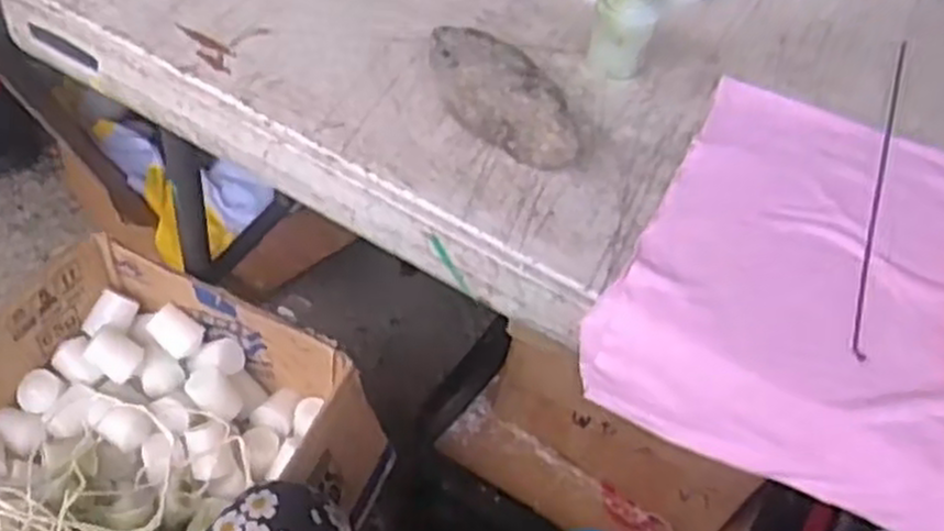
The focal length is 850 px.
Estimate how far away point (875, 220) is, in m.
0.476
